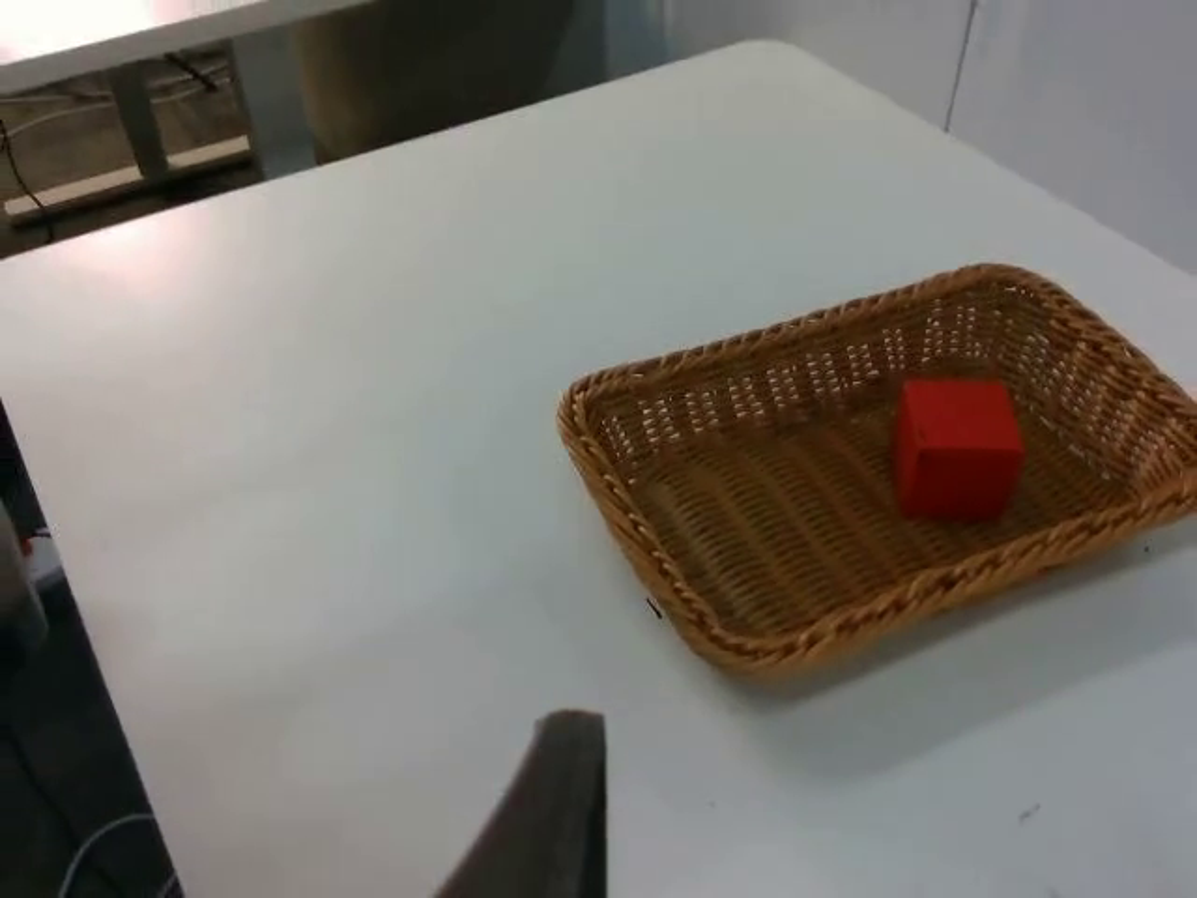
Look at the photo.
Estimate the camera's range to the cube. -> 53.1 centimetres.
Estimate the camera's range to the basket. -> 50.4 centimetres.
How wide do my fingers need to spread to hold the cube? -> 6.1 centimetres.
